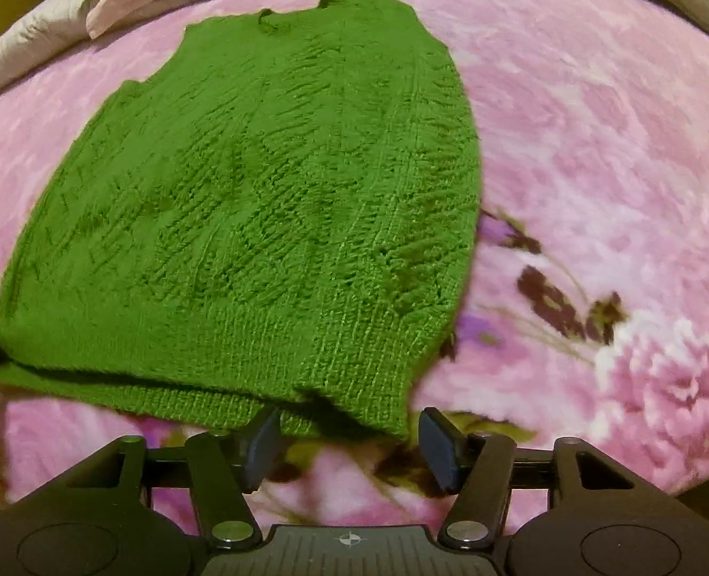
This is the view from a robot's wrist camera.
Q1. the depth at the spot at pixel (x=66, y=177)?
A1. 0.305m

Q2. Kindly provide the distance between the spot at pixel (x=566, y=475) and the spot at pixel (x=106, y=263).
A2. 0.288m

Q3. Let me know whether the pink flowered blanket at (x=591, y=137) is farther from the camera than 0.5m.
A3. no

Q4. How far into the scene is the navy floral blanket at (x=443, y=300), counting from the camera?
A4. no navy floral blanket in this image

